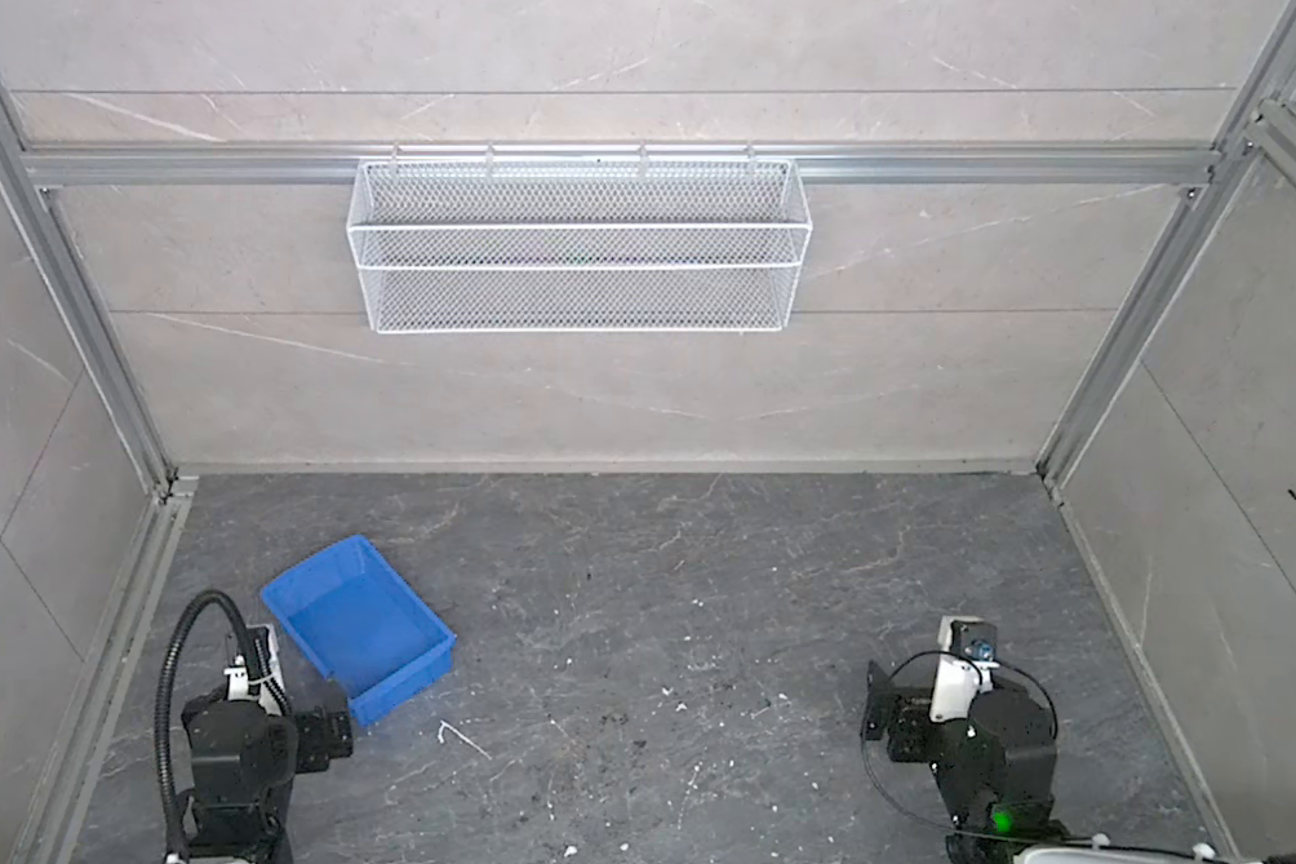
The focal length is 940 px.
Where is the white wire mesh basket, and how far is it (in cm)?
(744, 262), 90.1 cm
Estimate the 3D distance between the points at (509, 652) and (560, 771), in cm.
15.7
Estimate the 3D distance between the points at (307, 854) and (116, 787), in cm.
22.0
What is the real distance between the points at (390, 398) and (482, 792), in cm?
51.7
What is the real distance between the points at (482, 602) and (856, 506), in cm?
49.3
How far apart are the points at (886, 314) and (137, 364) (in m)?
0.896
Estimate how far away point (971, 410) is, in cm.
120.9
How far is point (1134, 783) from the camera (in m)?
0.959
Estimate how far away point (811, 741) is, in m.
0.986
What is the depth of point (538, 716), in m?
1.004
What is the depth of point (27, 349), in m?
0.979
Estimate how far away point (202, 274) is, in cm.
105.3
